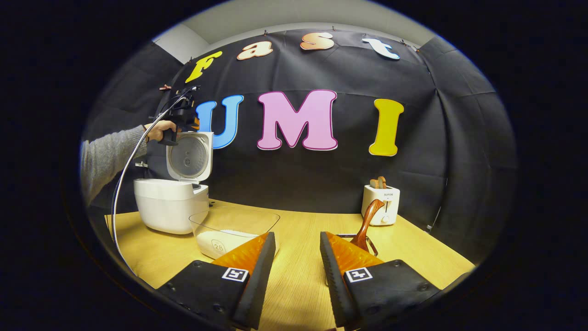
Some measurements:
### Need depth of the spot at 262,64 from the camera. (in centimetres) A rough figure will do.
The spot at 262,64 sits about 59 centimetres away.

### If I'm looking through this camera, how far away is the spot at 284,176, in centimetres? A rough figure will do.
Somewhere near 70 centimetres.

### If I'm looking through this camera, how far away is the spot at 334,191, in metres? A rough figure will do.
I'd say 0.69 metres.

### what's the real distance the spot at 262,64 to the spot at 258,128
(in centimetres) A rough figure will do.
~43 centimetres

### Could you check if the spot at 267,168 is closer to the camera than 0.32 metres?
No

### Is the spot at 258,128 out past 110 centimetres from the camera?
No

